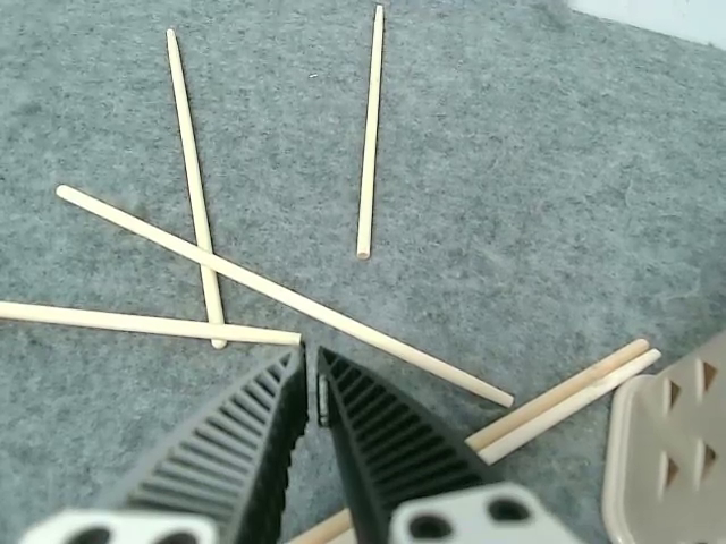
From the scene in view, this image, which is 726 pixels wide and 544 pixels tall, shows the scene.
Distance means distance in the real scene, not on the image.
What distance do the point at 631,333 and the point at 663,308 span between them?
2.3cm

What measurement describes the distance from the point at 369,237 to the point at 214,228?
0.065m

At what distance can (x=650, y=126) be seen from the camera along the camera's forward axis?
291 millimetres

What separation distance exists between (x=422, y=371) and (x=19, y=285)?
153mm

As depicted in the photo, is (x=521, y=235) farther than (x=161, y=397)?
Yes

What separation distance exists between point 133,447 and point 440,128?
0.663ft

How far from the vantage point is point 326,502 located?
0.538 feet

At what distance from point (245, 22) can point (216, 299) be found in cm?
18.1

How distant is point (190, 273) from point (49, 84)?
0.431 ft

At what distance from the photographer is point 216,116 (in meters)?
0.250

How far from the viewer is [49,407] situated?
6.67 inches

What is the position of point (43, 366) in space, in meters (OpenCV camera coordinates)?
(-0.109, 0.032, 0.176)

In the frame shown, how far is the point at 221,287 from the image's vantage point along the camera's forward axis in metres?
0.200

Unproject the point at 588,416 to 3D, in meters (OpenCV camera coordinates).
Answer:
(0.085, 0.054, 0.193)

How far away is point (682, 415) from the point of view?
0.160 meters

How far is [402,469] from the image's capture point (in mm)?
86

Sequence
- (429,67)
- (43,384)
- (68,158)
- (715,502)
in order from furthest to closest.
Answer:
(429,67)
(68,158)
(43,384)
(715,502)

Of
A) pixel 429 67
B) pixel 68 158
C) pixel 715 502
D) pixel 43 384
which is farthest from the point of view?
pixel 429 67

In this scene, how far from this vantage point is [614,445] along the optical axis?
18.5 cm

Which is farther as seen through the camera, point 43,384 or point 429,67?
point 429,67

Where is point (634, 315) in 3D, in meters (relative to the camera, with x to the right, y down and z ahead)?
(0.117, 0.018, 0.220)

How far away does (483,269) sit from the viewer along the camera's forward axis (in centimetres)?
22.3

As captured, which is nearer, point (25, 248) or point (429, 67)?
point (25, 248)
